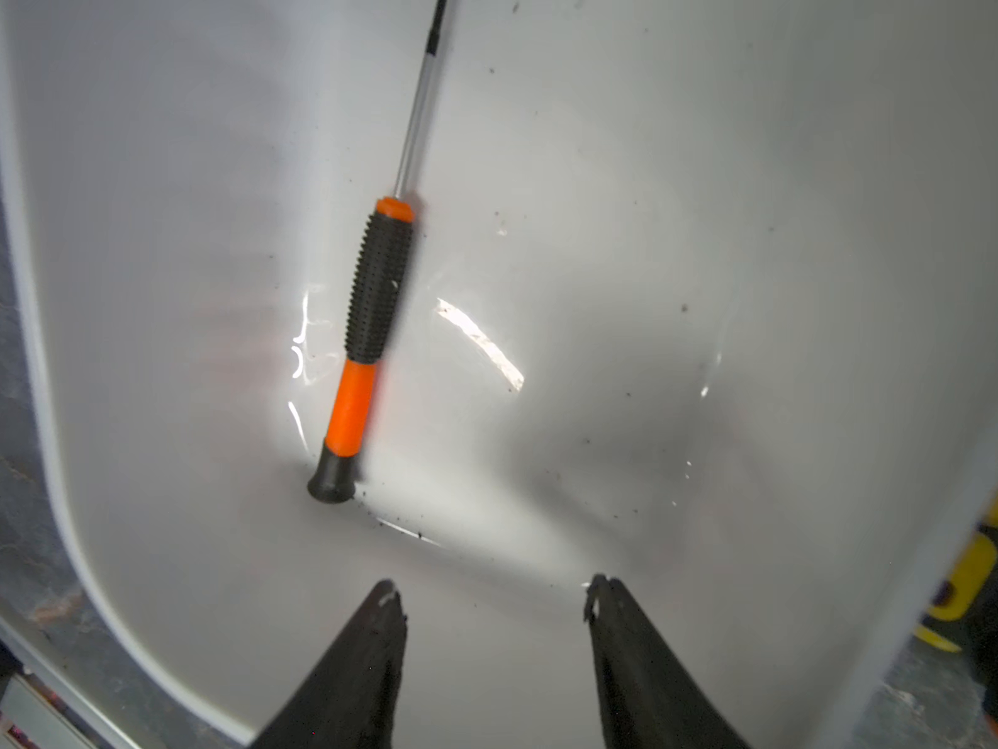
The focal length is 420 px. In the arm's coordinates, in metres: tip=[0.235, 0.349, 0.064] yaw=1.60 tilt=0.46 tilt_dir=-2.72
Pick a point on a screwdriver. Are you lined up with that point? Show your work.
Screwdriver: at (388, 226)
Going straight down, the gripper lands at: (521, 526)
Offset right in the picture ≈ -0.036 m
Offset up in the picture ≈ 0.087 m
Picture right, in the arm's axes = (cos(yaw), sin(yaw)) = (cos(1.60), sin(1.60)) = (-0.029, 1.000)
Picture up, in the arm's axes = (-sin(yaw), cos(yaw)) = (-1.000, -0.029)
Move = offset right · picture right + offset up · picture up = -0.036 · (-0.029, 1.000) + 0.087 · (-1.000, -0.029) = (-0.086, -0.039) m
Goal = tip + move = (0.235, 0.349) + (-0.086, -0.039) = (0.149, 0.310) m
Length of the move = √((-0.086)² + (-0.039)²) = 0.094 m
Lined up (within 0.02 m)? 0.094 ≥ 0.02, so no
